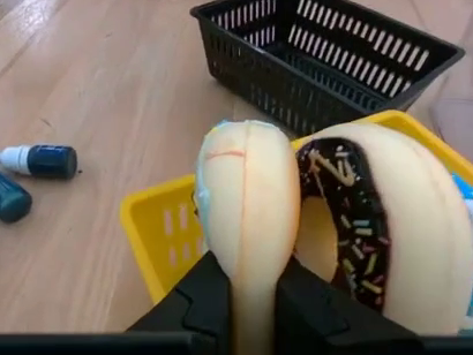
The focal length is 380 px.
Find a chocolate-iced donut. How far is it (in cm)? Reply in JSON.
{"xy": [382, 232], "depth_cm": 9.3}
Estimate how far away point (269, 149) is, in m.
0.09
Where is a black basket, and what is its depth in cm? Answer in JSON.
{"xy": [332, 55], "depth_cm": 30.5}
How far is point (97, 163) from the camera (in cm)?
25.4
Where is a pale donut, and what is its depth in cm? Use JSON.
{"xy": [249, 209], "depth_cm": 8.4}
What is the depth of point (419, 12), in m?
0.45
